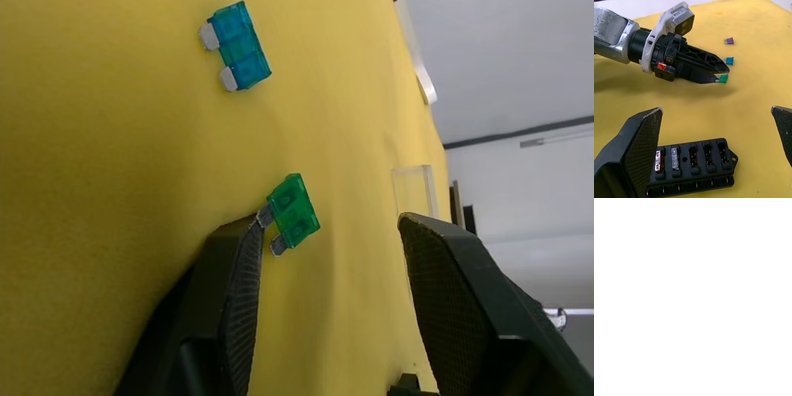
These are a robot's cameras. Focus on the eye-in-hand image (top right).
<question>Compare the point at (701, 6) with the point at (700, 177): which one is closer to the camera?</question>
<answer>point at (700, 177)</answer>
<question>How far away from the viewer does the point at (669, 47) sit (inches)? Leave out the unit.</question>
<answer>8.2</answer>
<question>Of the point at (647, 149) and the fuse box seen at (695, 166), which is a longer way from the camera?</question>
<answer>fuse box seen at (695, 166)</answer>
<question>Give me the range from the camera to the point at (686, 78). (Unit: inches) Leave out the unit.</question>
<answer>10.3</answer>
